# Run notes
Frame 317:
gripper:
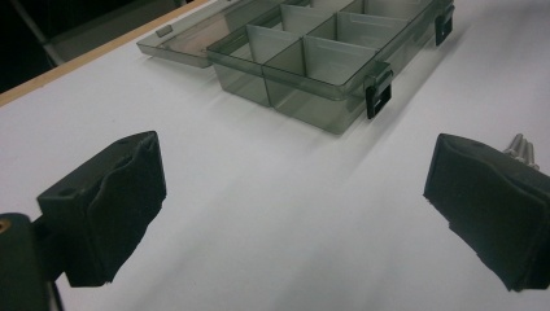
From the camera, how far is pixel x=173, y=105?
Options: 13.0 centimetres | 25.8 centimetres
25.8 centimetres
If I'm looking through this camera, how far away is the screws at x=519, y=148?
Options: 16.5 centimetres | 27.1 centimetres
16.5 centimetres
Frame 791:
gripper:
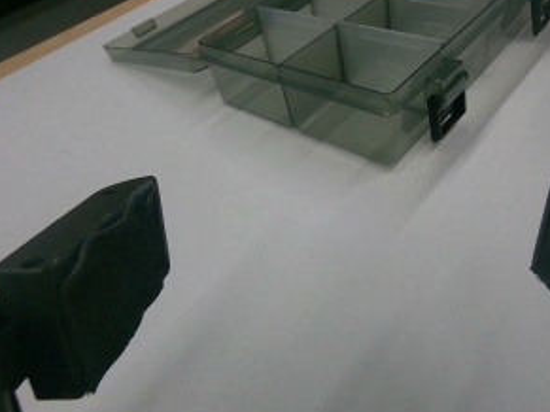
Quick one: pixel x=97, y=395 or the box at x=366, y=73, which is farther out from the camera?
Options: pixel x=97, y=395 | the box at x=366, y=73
the box at x=366, y=73
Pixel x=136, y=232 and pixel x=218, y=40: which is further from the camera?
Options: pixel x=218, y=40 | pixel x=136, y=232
pixel x=218, y=40
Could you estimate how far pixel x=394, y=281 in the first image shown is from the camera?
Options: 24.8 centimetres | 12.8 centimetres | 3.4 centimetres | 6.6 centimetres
12.8 centimetres
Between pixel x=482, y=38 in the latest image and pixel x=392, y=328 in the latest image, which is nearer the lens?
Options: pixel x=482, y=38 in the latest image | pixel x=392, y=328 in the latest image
pixel x=392, y=328 in the latest image
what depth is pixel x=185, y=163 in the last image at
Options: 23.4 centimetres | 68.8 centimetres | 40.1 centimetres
23.4 centimetres
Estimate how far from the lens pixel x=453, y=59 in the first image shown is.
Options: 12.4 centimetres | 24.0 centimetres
24.0 centimetres
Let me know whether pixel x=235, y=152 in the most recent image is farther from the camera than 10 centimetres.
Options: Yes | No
Yes
